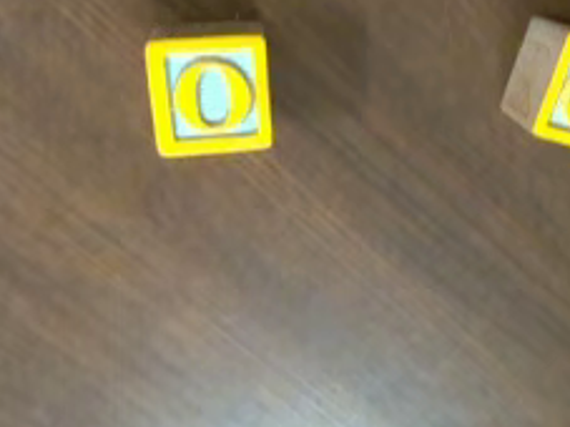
> Give me the width of the yellow-faced wooden block at (202, 59), please. Measure in centimeters. Answer in JSON.
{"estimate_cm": 3.0}
> Can you tell how far the yellow-faced wooden block at (202, 59) is from the camera? Measure in centimeters. Answer in JSON.
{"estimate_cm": 20.7}
